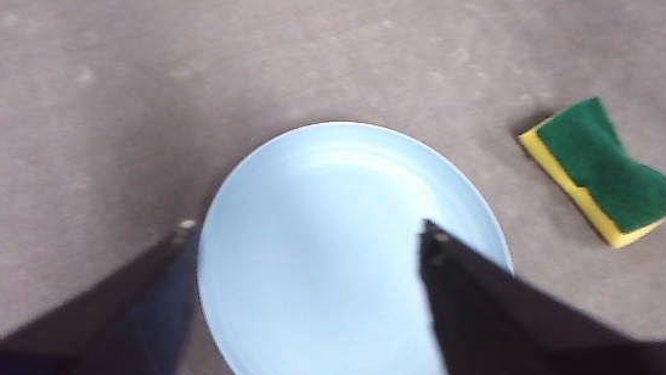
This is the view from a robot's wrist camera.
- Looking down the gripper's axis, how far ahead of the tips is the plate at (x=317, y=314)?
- 0.174 m
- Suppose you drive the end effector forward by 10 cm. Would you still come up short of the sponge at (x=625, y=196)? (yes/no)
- yes
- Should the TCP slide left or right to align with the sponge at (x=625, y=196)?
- right
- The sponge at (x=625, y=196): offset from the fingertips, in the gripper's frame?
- 0.224 m to the right, then 0.112 m down, then 0.237 m forward
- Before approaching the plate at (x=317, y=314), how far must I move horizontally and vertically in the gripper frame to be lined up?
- 0.005 m to the right, then 0.164 m down
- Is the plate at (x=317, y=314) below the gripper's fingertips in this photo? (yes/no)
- yes
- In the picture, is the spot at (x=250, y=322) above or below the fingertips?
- below
